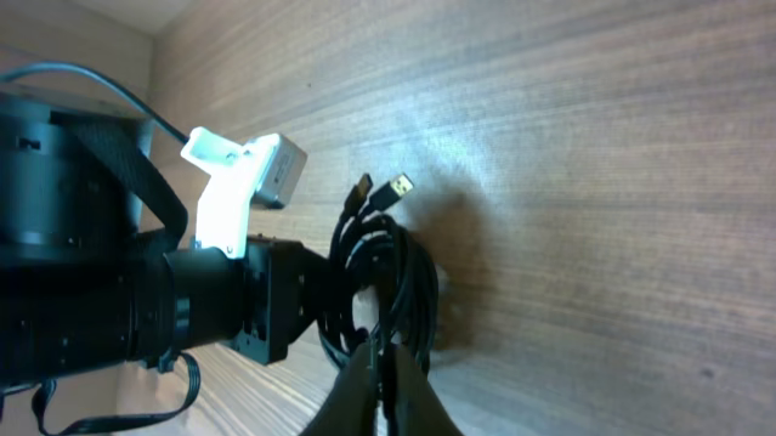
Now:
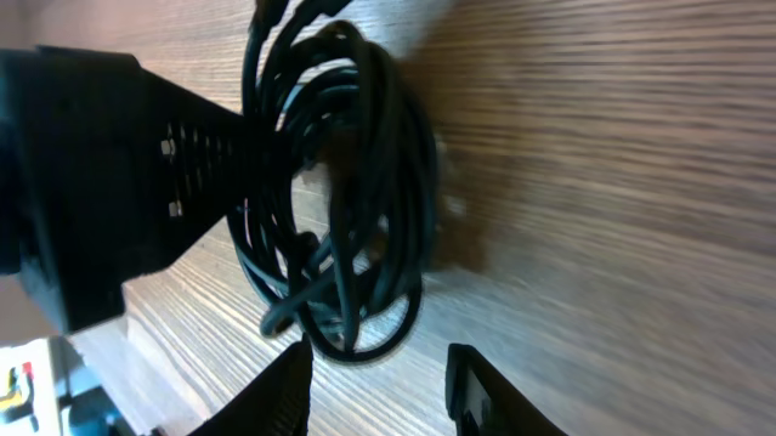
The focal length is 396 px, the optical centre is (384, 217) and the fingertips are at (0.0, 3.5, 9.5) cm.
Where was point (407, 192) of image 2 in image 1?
[423, 301]
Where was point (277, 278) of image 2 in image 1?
[342, 352]
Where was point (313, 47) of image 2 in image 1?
[369, 226]
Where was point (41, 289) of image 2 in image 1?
[255, 342]
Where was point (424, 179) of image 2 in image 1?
[430, 298]
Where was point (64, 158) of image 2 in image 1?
[277, 285]
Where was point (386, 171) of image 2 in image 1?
[412, 291]
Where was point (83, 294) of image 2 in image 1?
[274, 346]
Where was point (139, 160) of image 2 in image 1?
[297, 285]
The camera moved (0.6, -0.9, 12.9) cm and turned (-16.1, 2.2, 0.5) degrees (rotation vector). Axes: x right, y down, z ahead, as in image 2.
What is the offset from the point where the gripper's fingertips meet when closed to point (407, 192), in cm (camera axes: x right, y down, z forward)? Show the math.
Match in image 1: (423, 301)
Lens distortion: small
Corrected for the turn = (423, 301) rotated by (16.1, -2.2, -0.5) degrees = (407, 188)
Shift in y = 188 - 192 = -4 px, too small to triangulate
Depth ≈ 13.1 cm
Right of the camera = (x - centre x) × depth / focal length = (407 - 384) × 13.1 / 396 = 0.8 cm
Down from the camera = (y - centre y) × depth / focal length = (192 - 217) × 13.1 / 396 = -0.8 cm
From the fingertips = (right, down, depth) - fingertips = (0.8, -0.8, 13.1) - (0.0, 3.5, 9.5) = (0.8, -4.3, 3.6) cm
Between the fingers? no
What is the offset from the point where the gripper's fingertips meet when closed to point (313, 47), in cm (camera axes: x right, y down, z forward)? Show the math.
Match in image 1: (369, 226)
Lens distortion: small
Corrected for the turn = (369, 226) rotated by (16.1, -2.2, -0.5) degrees = (352, 112)
Shift in y = 112 - 47 = 65 px
Pixels from centre = 112 - 217 = -105 px
Depth = (focal length × move down - pixels from centre × move ahead) / shift = (396 × (-0.9) - (-105) × 12.9) / 65 = (-356.4 - (-1354.5)) / 65 = 998.1 / 65 = 15.4 cm
Right of the camera = (x - centre x) × depth / focal length = (313 - 384) × 15.4 / 396 = -2.8 cm
Down from the camera = (y - centre y) × depth / focal length = (47 - 217) × 15.4 / 396 = -6.6 cm
From the fingertips = (right, down, depth) - fingertips = (-2.8, -6.6, 15.4) - (0.0, 3.5, 9.5) = (-2.8, -10.1, 5.9) cm
Between the fingers? no
